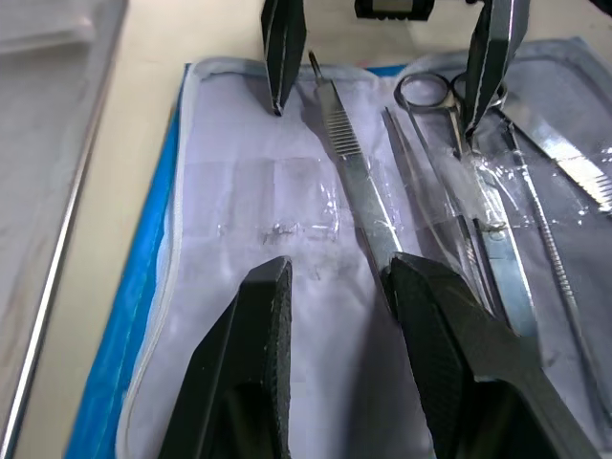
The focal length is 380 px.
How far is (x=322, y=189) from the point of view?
125 millimetres

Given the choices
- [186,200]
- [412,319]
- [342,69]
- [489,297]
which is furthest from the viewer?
[342,69]

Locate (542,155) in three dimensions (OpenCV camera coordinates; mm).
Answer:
(84, -25, 134)

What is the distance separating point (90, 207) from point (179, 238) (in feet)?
0.201

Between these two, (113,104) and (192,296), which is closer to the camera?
(192,296)

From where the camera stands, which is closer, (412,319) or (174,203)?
(412,319)

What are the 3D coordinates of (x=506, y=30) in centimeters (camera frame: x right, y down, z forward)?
(6.8, -6.7, 12.8)

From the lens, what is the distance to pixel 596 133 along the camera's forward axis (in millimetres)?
138

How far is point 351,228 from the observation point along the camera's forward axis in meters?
0.116

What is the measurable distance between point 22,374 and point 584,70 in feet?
0.776

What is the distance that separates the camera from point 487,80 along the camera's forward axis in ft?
0.433

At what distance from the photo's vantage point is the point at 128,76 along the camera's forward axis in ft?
0.672

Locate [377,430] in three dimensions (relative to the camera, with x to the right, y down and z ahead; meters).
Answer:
(0.016, 0.046, 0.085)

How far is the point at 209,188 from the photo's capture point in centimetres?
12.7

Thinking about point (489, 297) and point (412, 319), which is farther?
point (489, 297)

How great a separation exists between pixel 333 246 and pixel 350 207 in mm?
15

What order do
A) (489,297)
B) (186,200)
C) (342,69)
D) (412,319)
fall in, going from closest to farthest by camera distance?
1. (412,319)
2. (489,297)
3. (186,200)
4. (342,69)

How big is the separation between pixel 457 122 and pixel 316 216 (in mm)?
72

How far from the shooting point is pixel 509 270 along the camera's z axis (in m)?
0.108

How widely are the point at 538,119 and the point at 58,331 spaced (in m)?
0.185

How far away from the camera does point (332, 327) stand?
9.9 cm

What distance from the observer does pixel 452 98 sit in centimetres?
15.5
